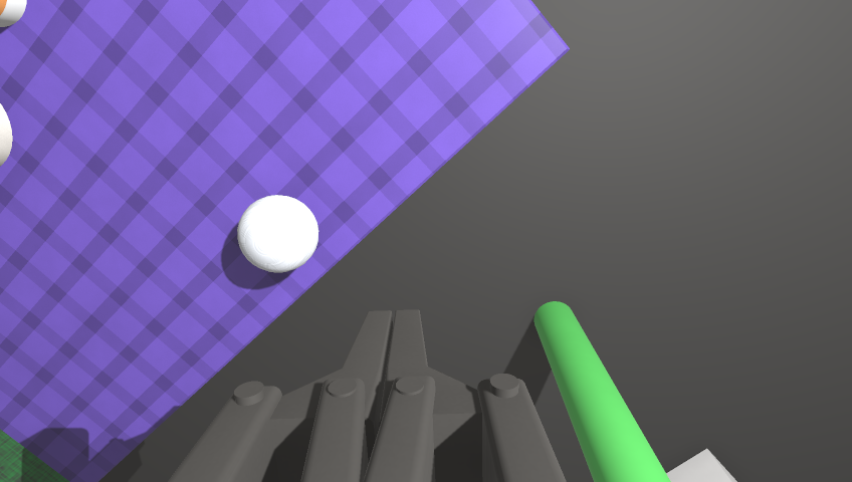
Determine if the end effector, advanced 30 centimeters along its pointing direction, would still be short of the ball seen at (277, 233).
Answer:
no
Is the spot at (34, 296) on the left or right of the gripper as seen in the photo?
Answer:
left
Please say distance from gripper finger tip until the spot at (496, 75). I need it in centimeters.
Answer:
26.5 centimeters
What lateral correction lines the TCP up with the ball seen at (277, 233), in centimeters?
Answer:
9.4 centimeters to the left
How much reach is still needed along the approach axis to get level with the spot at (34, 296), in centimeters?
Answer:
26.5 centimeters
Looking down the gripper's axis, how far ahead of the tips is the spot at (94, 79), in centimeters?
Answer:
26.0 centimeters
